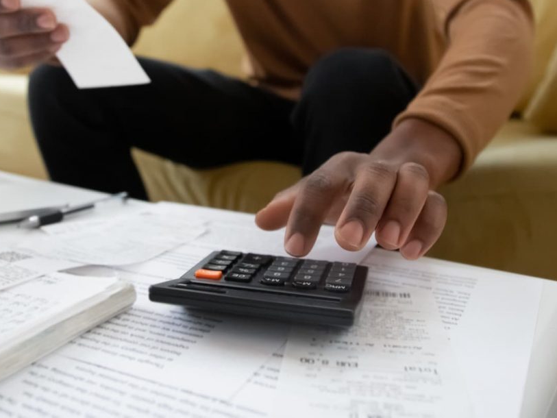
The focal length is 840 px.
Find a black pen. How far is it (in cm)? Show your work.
Location: (64, 212)
Opposite edges: (17, 225), (127, 194)
Span in the image = sqrt((127 - 17)^2 + (225 - 194)^2) = 114 px
Actual span ≈ 9.7 cm
Depth = focal length * actual span / span in the image = 840 * 9.7 / 114 = 71.5 cm
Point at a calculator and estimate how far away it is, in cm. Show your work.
Location: (270, 288)
Opposite edges: (151, 286), (361, 292)
Span in the image = sqrt((361 - 151)^2 + (292 - 286)^2) = 210 px
Actual span ≈ 13.3 cm
Depth = focal length * actual span / span in the image = 840 * 13.3 / 210 = 53.2 cm
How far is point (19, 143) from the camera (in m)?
1.396
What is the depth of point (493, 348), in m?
0.514
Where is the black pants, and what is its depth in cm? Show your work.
Location: (212, 119)
Opposite edges: (37, 133), (412, 96)
Span in the image = sqrt((412 - 37)^2 + (133 - 96)^2) = 377 px
Actual span ≈ 44.8 cm
Depth = focal length * actual span / span in the image = 840 * 44.8 / 377 = 99.8 cm
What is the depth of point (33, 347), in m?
0.484
